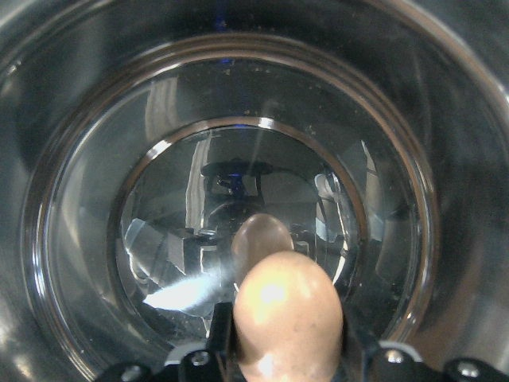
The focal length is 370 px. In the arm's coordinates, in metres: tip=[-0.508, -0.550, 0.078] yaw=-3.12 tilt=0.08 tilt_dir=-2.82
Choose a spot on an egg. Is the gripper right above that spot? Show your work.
Egg: pixel (287, 308)
Where the gripper would land: (285, 324)
Error right in the image ≈ -0.004 m
Error up in the image ≈ 0.019 m
Image right, in the arm's axes = (cos(yaw), sin(yaw)) = (cos(-3.12), sin(-3.12)) = (-1.000, -0.022)
Image up, in the arm's axes = (-sin(yaw), cos(yaw)) = (0.022, -1.000)
Move = error right × image right + error up × image up = -0.004 × (-1.000, -0.022) + 0.019 × (0.022, -1.000) = (0.004, -0.019) m
Goal = tip + move = (-0.508, -0.550) + (0.004, -0.019) = (-0.504, -0.569) m
Distance to move = √(0.004² + (-0.019)²) = 0.019 m
Lined up (within 0.02 m)? 0.019 < 0.02, so yes
